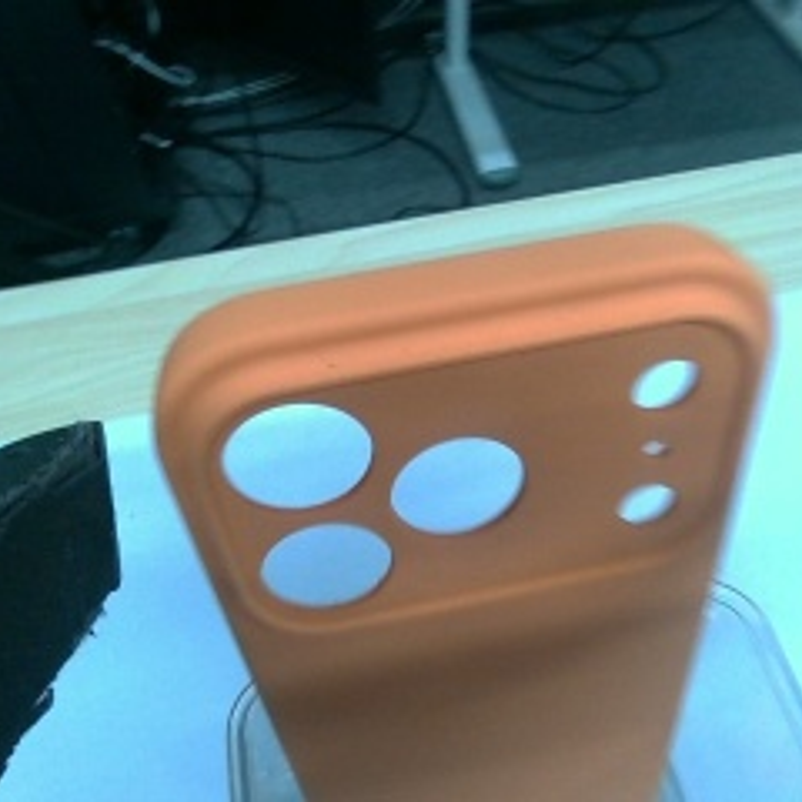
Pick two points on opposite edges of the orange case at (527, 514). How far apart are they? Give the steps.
Physical size ≈ 7.2 cm
Edges: (185, 514), (723, 514)
Size in the image = 723 − 185 = 538 px
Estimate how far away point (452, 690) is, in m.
0.113
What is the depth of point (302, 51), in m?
1.281
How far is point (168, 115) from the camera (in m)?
1.377
